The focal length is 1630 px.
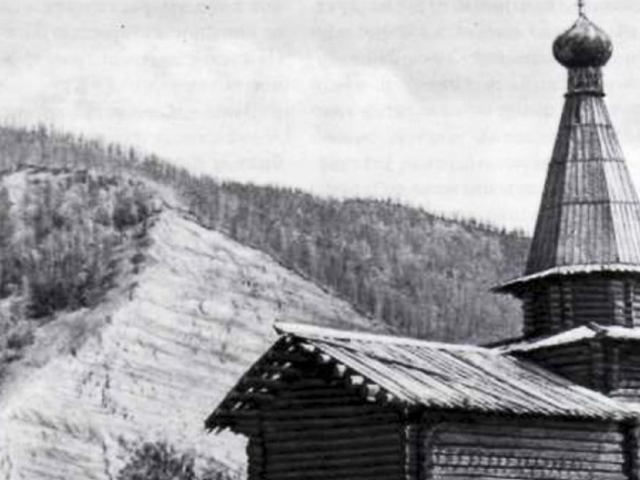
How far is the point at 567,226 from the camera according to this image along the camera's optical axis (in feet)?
118

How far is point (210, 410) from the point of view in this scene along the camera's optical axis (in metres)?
68.3

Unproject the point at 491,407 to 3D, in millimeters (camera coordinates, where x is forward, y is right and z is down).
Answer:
(28623, 3031, 2953)

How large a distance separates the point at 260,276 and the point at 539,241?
141 feet

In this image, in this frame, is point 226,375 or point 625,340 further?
point 226,375

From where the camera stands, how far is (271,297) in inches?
3052

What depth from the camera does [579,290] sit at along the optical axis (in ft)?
115

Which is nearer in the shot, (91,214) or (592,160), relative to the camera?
(592,160)

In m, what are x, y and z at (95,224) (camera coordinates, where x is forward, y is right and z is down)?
(79.26, -10.87, -0.75)

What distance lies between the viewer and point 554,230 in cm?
3603

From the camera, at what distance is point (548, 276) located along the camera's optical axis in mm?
35117

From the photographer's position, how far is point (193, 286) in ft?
247

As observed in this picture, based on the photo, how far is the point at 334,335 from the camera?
100ft

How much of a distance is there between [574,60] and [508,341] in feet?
22.5

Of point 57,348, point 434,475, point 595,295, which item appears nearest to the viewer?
point 434,475

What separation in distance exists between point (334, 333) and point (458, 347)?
3.73 meters

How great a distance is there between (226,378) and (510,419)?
4178 cm

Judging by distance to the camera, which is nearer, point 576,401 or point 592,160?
point 576,401

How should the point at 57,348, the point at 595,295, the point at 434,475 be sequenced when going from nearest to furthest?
the point at 434,475 < the point at 595,295 < the point at 57,348

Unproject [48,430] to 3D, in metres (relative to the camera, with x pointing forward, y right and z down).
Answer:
(61.87, -10.30, 7.24)

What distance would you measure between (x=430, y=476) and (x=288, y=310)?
4854 cm

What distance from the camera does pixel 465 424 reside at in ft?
96.1

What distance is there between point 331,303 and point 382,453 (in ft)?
165
